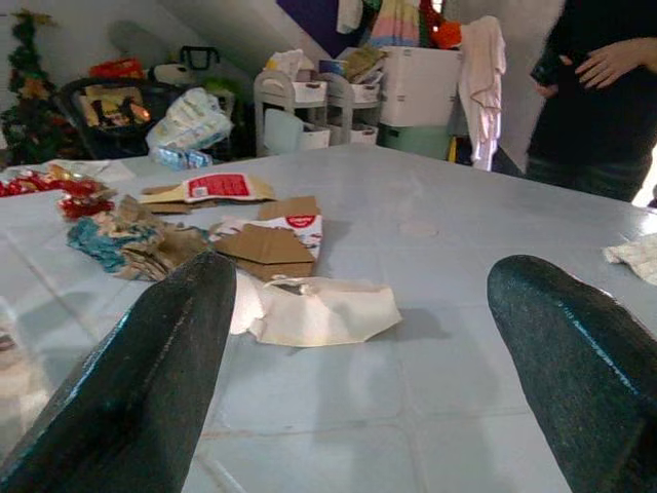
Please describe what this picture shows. Two dark gripper fingers extend over a pale tiled surface scattered with torn paper, cardboard and shiny red wrapping, with a cluttered room and a partly visible person in the background.
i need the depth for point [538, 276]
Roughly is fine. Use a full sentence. The distance between the camera and point [538, 276] comes out to 9 cm.
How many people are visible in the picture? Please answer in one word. One
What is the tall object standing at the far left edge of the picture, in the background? It is a decorated Christmas tree.
